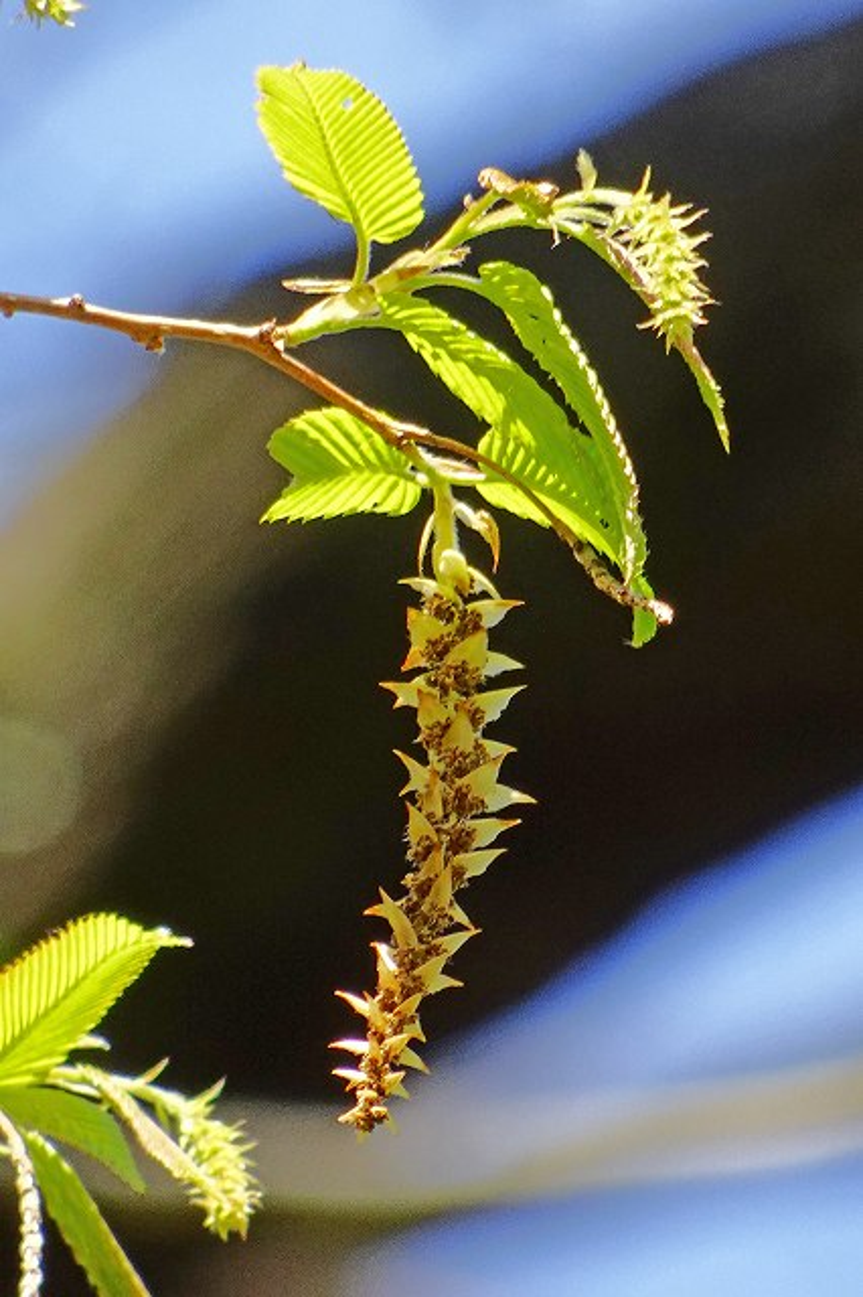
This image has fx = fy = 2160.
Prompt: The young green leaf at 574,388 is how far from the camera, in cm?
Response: 18.4cm

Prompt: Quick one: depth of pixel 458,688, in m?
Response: 0.182m

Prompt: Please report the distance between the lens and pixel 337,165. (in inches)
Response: 7.2in

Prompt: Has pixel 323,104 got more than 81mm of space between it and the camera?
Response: Yes

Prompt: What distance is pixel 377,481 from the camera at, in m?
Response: 0.196m

